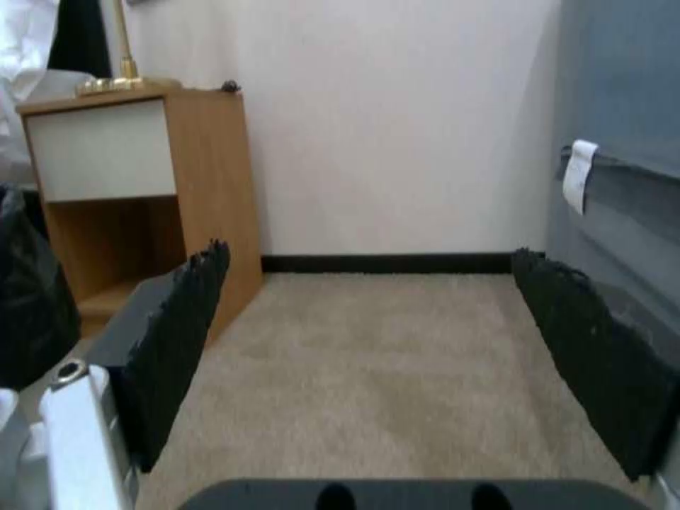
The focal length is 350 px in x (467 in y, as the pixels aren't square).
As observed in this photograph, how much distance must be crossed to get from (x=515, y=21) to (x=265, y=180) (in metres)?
0.770

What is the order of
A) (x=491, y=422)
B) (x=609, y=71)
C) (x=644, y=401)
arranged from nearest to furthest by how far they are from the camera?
(x=644, y=401) < (x=491, y=422) < (x=609, y=71)

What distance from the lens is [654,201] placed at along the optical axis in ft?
1.388

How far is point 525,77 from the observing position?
0.883m

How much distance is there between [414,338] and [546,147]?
1.766 ft

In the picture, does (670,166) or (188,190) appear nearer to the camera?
(670,166)

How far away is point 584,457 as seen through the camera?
1.602ft

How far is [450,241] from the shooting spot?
3.334 feet

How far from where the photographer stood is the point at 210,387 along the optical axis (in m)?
0.693

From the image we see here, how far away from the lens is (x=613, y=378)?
0.263 feet

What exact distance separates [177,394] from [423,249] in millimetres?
997

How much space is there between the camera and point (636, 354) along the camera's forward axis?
0.074 meters

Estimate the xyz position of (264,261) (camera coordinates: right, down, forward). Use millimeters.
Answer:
(-252, 9, 1161)

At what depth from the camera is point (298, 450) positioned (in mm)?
544

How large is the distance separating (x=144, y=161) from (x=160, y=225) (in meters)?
0.434

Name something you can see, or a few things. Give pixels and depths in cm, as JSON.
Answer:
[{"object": "white tag", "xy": [579, 175], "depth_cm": 61.3}]

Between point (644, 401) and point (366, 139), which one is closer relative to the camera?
point (644, 401)

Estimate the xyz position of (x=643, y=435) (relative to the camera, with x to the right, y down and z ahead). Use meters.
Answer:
(0.065, 0.028, 0.073)
